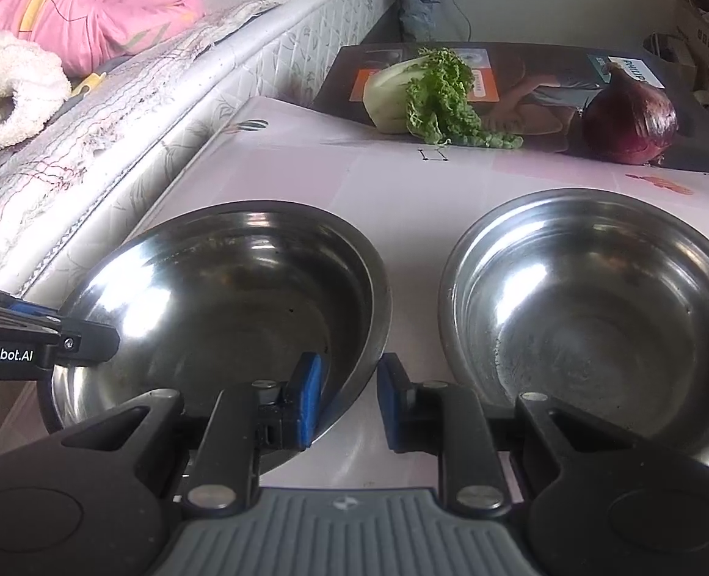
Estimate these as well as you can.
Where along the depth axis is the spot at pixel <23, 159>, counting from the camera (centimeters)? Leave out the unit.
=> 36.7
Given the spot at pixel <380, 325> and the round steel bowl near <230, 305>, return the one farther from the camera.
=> round steel bowl near <230, 305>
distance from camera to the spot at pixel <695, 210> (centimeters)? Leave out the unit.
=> 26.8
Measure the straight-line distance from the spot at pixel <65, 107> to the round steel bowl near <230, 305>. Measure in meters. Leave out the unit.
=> 0.447
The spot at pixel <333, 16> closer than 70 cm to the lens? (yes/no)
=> No
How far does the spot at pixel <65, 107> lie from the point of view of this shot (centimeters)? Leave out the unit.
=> 45.4
